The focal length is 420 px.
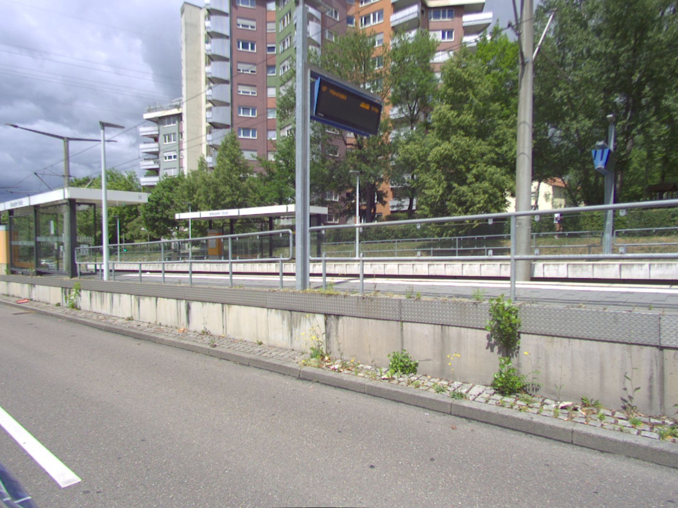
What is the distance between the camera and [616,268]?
11.1m

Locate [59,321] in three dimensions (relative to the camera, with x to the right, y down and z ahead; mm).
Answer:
(-7218, 1681, 10669)

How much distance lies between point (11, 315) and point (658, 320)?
49.0 ft

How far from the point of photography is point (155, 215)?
140 feet

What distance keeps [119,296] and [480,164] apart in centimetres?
1923

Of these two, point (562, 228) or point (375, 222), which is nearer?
point (375, 222)

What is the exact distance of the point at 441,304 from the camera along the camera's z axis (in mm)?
4640

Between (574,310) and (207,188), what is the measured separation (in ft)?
133

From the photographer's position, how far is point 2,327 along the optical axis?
984 cm

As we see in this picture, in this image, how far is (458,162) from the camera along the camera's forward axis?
2268cm

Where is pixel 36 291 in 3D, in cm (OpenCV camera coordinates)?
(-1041, 124, 1419)

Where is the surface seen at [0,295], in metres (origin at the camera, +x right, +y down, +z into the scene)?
(-14.60, 1.74, 17.69)

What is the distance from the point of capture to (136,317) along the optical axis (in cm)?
932

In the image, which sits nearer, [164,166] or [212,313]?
[212,313]

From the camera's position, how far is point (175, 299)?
320 inches

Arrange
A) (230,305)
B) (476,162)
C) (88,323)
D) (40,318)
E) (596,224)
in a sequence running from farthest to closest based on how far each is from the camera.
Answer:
(596,224), (476,162), (40,318), (88,323), (230,305)

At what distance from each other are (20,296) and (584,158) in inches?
1118

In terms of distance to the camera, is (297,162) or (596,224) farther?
(596,224)

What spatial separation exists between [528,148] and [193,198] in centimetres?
3582

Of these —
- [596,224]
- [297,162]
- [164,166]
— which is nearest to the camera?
[297,162]

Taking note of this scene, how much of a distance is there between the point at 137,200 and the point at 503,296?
39.9 ft

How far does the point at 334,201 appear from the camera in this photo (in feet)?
176

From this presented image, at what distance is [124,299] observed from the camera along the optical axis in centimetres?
970
